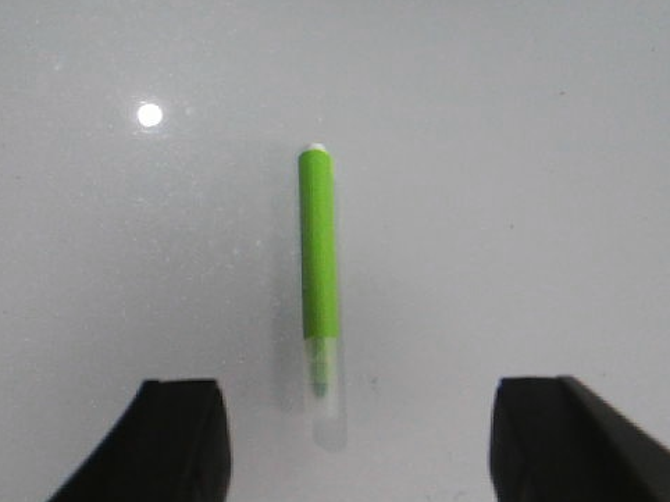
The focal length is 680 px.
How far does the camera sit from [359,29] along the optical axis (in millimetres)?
378

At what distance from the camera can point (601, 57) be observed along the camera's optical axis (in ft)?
1.24

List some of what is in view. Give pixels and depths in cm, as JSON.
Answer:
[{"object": "green marker", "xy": [319, 267], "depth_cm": 32.6}]

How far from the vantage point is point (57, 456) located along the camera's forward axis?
11.83 inches

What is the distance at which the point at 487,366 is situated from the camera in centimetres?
32.1

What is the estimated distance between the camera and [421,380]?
1.043 feet

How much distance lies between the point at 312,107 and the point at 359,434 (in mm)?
168

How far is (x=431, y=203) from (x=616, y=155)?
10.3 centimetres

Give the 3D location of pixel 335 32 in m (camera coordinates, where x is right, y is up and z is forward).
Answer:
(0.000, 0.120, 0.377)

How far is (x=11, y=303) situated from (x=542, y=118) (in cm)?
28.0

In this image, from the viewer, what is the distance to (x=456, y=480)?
11.98 inches

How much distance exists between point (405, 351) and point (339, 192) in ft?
0.28

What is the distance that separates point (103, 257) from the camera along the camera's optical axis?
330 mm

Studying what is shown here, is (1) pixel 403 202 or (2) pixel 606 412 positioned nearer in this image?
(2) pixel 606 412

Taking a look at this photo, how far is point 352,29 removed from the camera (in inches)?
14.88

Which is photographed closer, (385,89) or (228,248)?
(228,248)

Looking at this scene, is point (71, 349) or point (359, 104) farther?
point (359, 104)

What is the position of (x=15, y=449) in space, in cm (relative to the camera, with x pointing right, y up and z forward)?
(-13.8, -8.6, 30.1)
